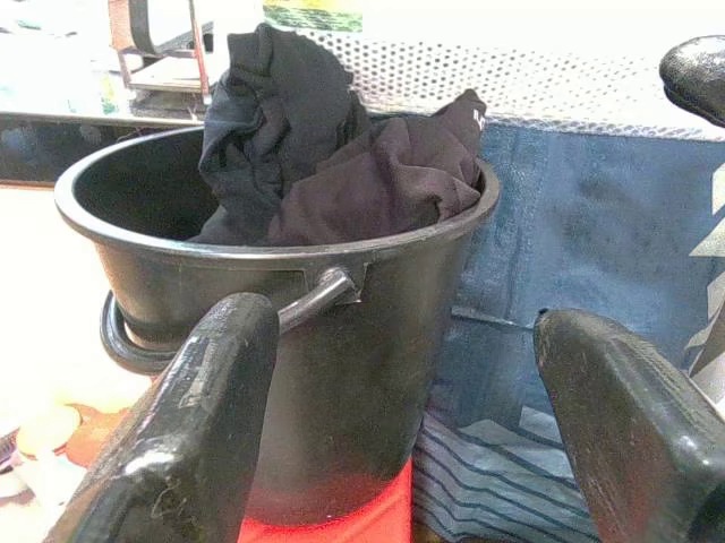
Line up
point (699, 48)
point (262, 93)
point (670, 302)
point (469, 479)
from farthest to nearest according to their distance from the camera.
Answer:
point (469, 479)
point (670, 302)
point (262, 93)
point (699, 48)

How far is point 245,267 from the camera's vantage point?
0.21m

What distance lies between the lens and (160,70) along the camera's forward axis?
638mm

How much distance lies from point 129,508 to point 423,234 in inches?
7.69

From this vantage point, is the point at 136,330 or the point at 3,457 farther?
the point at 3,457

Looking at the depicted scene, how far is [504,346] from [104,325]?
1.347 feet

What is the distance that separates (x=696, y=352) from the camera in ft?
1.88

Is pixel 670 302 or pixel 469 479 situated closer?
pixel 670 302

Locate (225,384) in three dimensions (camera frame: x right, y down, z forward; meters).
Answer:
(-0.020, 0.016, 0.066)

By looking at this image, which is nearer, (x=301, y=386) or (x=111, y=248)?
(x=111, y=248)

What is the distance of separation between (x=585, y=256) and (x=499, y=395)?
7.79 inches

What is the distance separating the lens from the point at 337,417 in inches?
12.28

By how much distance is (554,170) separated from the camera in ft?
1.48

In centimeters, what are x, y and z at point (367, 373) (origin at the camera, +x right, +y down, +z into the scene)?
(0.1, 6.5, 29.4)

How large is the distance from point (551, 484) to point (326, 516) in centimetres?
39.3

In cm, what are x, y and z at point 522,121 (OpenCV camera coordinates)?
(14.8, -14.3, 42.8)

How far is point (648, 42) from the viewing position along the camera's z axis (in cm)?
37.8

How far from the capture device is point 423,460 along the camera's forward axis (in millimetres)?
662

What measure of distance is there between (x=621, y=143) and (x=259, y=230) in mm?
355

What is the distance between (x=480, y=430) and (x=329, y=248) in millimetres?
467

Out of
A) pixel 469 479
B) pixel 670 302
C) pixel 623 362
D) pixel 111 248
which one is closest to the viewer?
pixel 623 362

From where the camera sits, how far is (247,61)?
34.1 centimetres

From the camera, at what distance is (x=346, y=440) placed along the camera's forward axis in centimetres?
33.3
